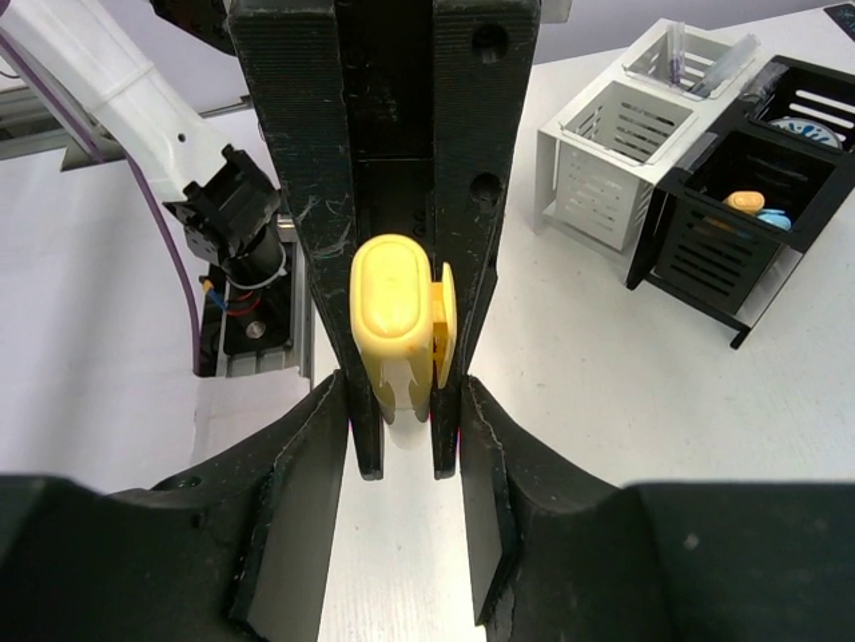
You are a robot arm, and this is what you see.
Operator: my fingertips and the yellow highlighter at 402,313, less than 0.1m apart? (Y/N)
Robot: Y
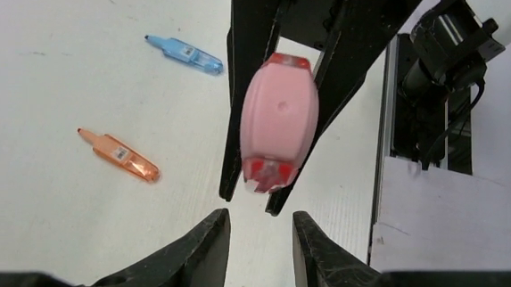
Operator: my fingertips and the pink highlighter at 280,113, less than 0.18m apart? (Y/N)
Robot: Y
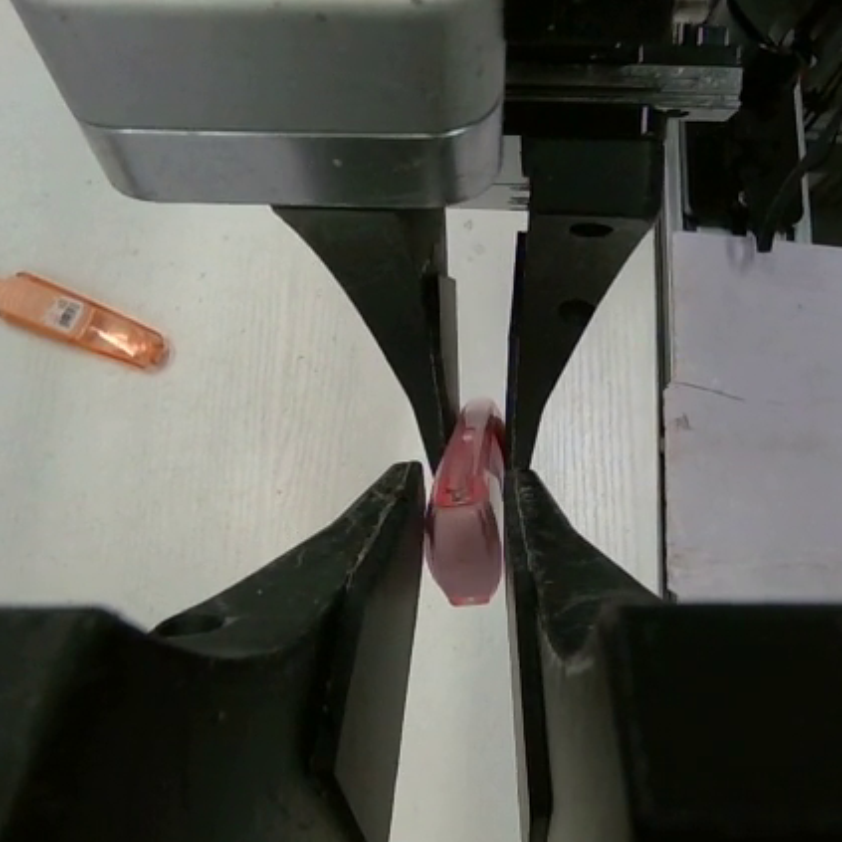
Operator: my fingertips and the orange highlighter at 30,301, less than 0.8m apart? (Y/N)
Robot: Y
